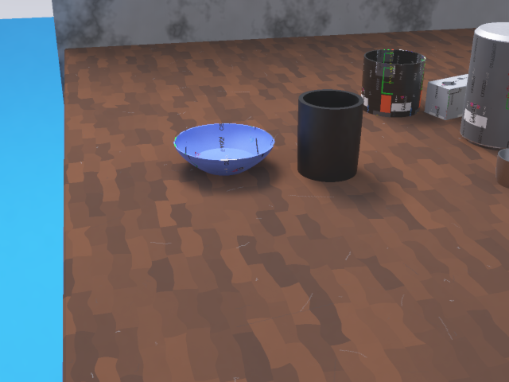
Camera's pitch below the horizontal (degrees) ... 25
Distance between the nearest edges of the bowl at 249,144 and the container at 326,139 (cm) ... 2.0
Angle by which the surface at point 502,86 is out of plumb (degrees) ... 0
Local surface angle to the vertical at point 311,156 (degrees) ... 2
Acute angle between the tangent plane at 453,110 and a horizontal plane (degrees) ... 90
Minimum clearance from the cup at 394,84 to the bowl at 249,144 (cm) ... 17.0
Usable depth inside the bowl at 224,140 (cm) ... 1.9
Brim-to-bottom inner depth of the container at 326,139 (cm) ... 6.4
